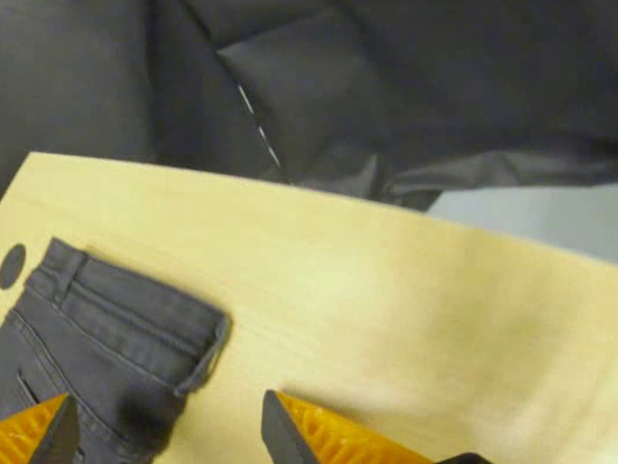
Hey, which is nearer the camera, the point at (263, 147) or the pale yellow wood-grain table near (411, 309)?
pale yellow wood-grain table near (411, 309)
So how far away from us is the point at (137, 302) in this picture (metres)? Leave out the unit.
0.204
For this image, determine the depth of the point at (314, 28). Give it in metres. Leave out the unit.
0.626
how far is it the point at (263, 147) to the pale yellow wood-grain table near (411, 309)
Give it in metres. Leave out the unit.
0.774
The point at (174, 68) farther than the point at (67, 362) by (metres)? Leave out the unit.
0.382
Of the point at (279, 70) and the point at (226, 6), which one is farther from the camera?
point at (279, 70)
